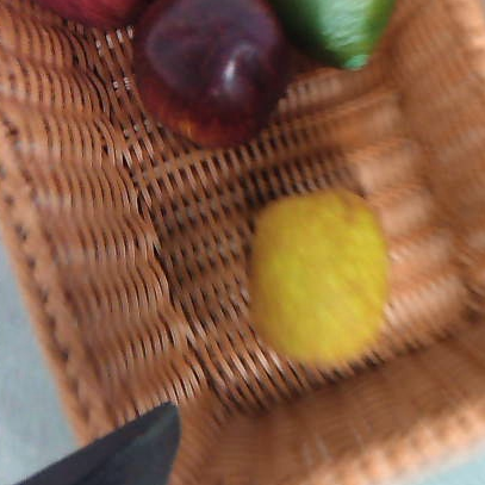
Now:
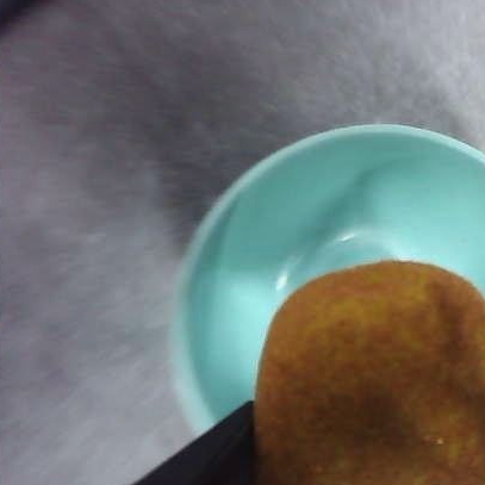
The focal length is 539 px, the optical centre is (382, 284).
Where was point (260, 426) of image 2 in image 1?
on the gripper
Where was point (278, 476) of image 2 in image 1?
moved
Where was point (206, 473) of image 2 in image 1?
on the gripper
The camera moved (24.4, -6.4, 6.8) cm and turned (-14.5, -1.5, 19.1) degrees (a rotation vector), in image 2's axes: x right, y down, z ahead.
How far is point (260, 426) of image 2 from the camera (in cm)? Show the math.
Same point in image 1: it moves with the camera, so can't triangulate
Estimated depth ≈ 10.5 cm
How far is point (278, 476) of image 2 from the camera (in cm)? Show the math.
Same point in image 1: it moved, so can't triangulate
Estimated depth ≈ 10.2 cm
